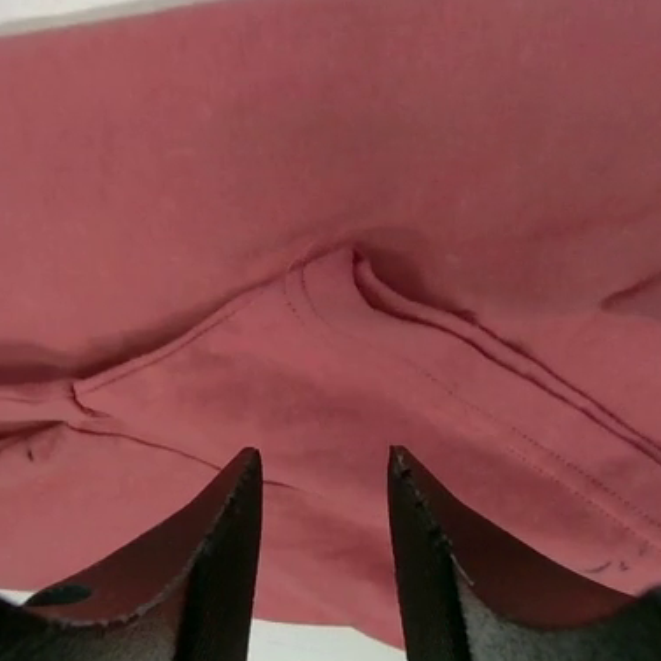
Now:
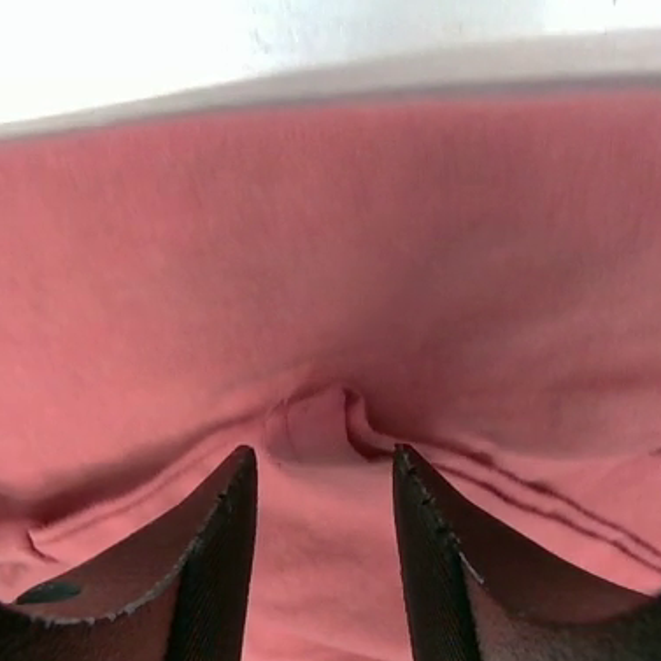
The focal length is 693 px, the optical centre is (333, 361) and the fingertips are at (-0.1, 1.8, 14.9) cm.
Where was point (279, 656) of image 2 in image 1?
[281, 547]
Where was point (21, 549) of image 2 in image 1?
[65, 398]
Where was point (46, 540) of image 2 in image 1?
[87, 390]
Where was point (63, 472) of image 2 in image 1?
[106, 340]
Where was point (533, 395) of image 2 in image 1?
[509, 245]
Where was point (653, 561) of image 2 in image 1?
[616, 429]
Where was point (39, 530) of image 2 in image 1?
[82, 381]
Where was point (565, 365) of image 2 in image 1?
[535, 213]
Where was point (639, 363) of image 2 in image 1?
[594, 205]
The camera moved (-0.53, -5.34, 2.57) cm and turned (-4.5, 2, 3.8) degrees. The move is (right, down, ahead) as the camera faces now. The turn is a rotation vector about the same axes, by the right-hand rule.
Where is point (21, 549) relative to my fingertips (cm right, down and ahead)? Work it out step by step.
In image 1: (65, 398)
Lens distortion: small
Corrected for the turn = (65, 398) rotated by (4.5, -2, -3.8) degrees = (39, 362)
Disparity in y = 362 - 549 = -187 px
Pixels from centre = 362 - 361 = 1 px
Depth = (focal length × move down - pixels from centre × move ahead) / disparity = (693 × (-5.34) - 1 × 2.57) / (-187) = (-3700.62 - 2.57) / (-187) = -3703.19 / (-187) = 19.8 cm
Right of the camera = (x - centre x) × depth / focal length = (21 - 333) × 19.8 / 693 = -8.9 cm
Down from the camera = (y - centre y) × depth / focal length = (549 - 361) × 19.8 / 693 = 5.4 cm
From the fingertips = (right, down, depth) - fingertips = (-8.9, 5.4, 19.8) - (-0.1, 1.8, 14.9) = (-8.8, 3.6, 4.9) cm
If I closed now, would that point be between the fingertips? no
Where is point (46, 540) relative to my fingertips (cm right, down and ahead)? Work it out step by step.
In image 1: (87, 390)
Lens distortion: small
Corrected for the turn = (87, 390) rotated by (4.5, -2, -3.8) degrees = (60, 353)
Disparity in y = 353 - 540 = -187 px
Pixels from centre = 353 - 361 = -8 px
Depth = (focal length × move down - pixels from centre × move ahead) / disparity = (693 × (-5.34) - (-8) × 2.57) / (-187) = (-3700.62 - (-20.56)) / (-187) = -3680.06 / (-187) = 19.7 cm
Right of the camera = (x - centre x) × depth / focal length = (46 - 333) × 19.7 / 693 = -8.2 cm
Down from the camera = (y - centre y) × depth / focal length = (540 - 361) × 19.7 / 693 = 5.1 cm
From the fingertips = (right, down, depth) - fingertips = (-8.2, 5.1, 19.7) - (-0.1, 1.8, 14.9) = (-8.1, 3.3, 4.8) cm
If I closed now, would that point be between the fingertips? no
